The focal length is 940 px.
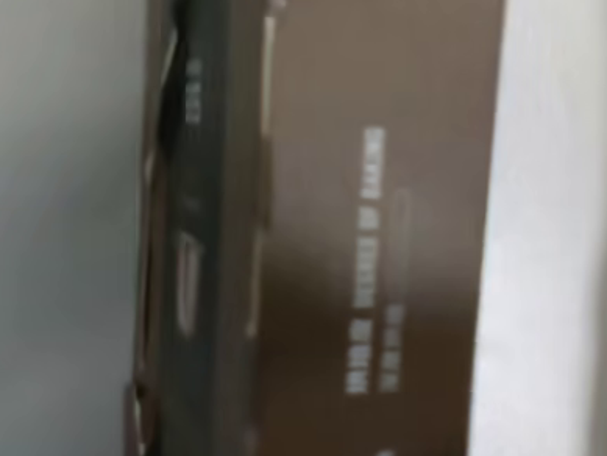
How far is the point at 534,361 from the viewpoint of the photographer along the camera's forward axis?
211mm

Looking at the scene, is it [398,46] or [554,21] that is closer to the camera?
[398,46]

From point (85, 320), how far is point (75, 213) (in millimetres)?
18

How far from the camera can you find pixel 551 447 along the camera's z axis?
21.7cm

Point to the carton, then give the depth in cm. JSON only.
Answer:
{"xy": [333, 235], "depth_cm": 9.9}

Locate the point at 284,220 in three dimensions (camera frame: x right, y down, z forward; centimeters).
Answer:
(-0.2, -0.1, 9.7)

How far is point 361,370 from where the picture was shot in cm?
10.3

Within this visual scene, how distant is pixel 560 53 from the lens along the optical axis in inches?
8.12

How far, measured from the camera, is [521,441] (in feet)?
0.696

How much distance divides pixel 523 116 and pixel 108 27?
0.305 feet

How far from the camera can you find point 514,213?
0.205 m

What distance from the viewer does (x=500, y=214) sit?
20.2 cm

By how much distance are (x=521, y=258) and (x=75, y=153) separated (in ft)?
0.332

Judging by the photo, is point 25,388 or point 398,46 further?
point 25,388

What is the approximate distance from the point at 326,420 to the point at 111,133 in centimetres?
7.4

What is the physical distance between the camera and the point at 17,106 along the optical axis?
0.497 feet

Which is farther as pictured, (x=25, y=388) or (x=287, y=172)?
(x=25, y=388)

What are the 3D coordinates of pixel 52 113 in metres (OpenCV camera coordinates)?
(-0.041, -0.019, 0.153)
